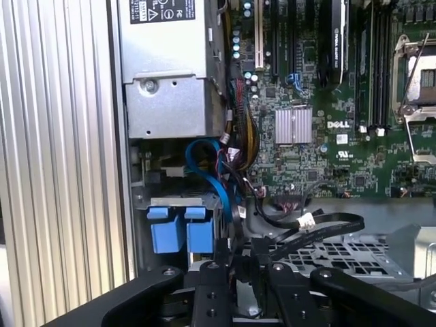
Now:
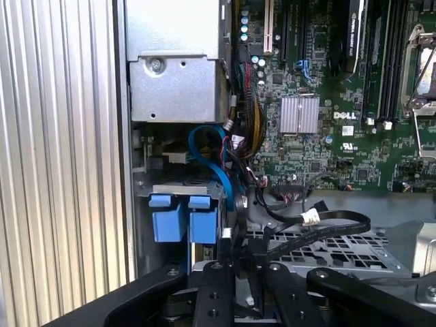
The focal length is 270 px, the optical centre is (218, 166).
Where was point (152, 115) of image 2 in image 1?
[148, 132]
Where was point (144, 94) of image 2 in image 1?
[139, 113]
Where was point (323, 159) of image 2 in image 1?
[319, 167]
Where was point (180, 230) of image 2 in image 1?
[178, 241]
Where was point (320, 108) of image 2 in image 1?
[313, 118]
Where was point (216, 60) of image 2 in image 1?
[204, 79]
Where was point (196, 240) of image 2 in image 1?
[194, 250]
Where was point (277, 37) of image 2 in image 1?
[268, 53]
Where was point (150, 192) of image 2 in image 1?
[149, 205]
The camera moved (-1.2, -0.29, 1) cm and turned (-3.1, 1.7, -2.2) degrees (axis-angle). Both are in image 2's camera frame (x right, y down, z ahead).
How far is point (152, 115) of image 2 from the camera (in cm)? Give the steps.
Match in image 1: (148, 132)
Lens distortion: small
With the camera's turn undone = (148, 132) rotated by (3.1, -1.7, 2.2) degrees = (140, 114)
Parallax in x = 140 - 152 = -12 px
Pixels from centre = 140 - 218 = -78 px
Depth = (focal length * move right - pixels from centre * move ahead) / parallax = (270 * (-1.2) - (-78) * 1) / (-12) = (-324 - (-78)) / (-12) = -246 / (-12) = 20.5 cm
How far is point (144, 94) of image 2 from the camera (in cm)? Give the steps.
Match in image 1: (139, 113)
Lens distortion: small
With the camera's turn undone = (139, 113) rotated by (3.1, -1.7, 2.2) degrees = (132, 94)
Parallax in x = 132 - 144 = -12 px
Pixels from centre = 132 - 218 = -86 px
Depth = (focal length * move right - pixels from centre * move ahead) / parallax = (270 * (-1.2) - (-86) * 1) / (-12) = (-324 - (-86)) / (-12) = -238 / (-12) = 19.8 cm
